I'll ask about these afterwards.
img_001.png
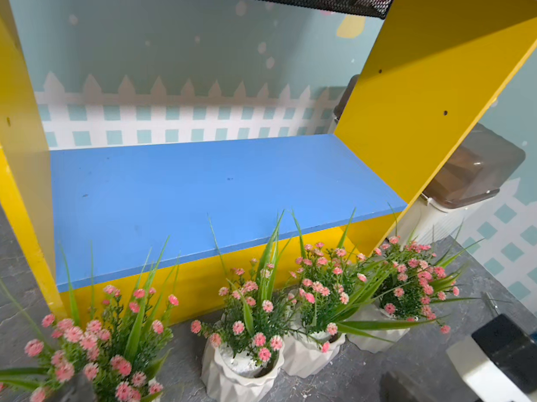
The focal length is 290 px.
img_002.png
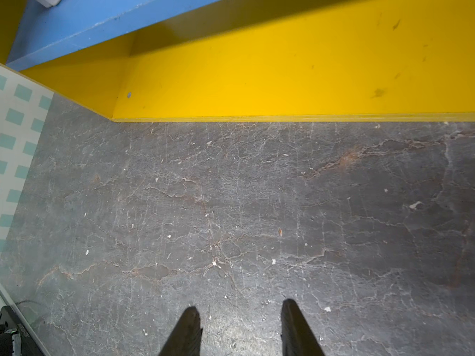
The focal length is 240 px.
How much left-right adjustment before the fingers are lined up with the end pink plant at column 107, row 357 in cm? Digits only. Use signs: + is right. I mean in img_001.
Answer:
-9.9
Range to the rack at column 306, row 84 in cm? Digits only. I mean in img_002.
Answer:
21.8
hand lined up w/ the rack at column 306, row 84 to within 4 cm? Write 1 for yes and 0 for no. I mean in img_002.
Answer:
0
